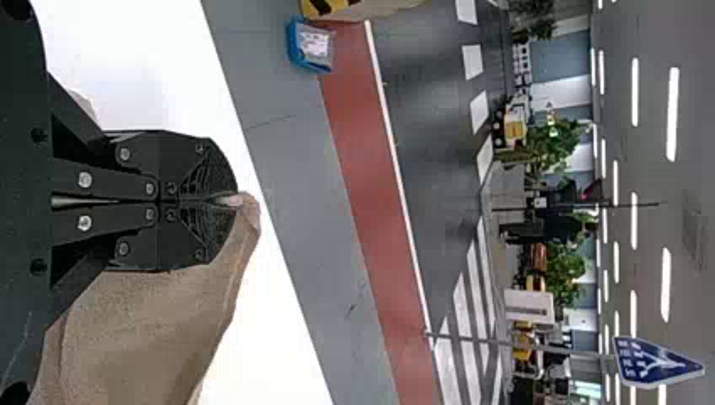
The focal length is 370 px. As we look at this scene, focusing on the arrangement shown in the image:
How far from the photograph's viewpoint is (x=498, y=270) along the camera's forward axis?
748.9cm

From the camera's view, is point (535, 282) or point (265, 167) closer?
point (265, 167)

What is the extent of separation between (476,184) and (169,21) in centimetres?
631.1

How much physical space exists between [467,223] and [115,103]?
5.479 m

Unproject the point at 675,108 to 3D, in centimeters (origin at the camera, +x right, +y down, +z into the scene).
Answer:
(420.7, -122.2, 479.0)

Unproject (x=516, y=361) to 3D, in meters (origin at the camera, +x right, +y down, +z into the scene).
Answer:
(3.530, 3.572, 8.048)

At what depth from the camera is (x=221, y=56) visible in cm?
150.9

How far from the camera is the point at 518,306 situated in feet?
23.026

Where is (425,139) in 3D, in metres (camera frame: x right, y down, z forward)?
(0.730, -0.663, 3.924)

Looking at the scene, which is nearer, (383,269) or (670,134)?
(383,269)

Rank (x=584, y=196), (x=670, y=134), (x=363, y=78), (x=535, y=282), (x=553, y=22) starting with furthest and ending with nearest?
(x=553, y=22), (x=535, y=282), (x=584, y=196), (x=670, y=134), (x=363, y=78)

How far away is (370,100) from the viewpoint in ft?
9.059

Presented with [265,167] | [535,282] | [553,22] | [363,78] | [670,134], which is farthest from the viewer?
[553,22]

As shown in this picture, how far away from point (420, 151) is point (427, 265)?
1.177 m

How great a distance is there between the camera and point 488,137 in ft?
25.332

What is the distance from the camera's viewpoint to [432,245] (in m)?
3.937

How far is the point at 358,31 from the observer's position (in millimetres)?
2659

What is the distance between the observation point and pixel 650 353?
2.671m

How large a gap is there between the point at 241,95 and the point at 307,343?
1281 mm

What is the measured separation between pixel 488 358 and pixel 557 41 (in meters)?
11.464

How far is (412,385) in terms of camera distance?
3.156 meters

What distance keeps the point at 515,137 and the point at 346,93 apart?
6.677 meters

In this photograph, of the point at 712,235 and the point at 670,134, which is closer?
the point at 712,235
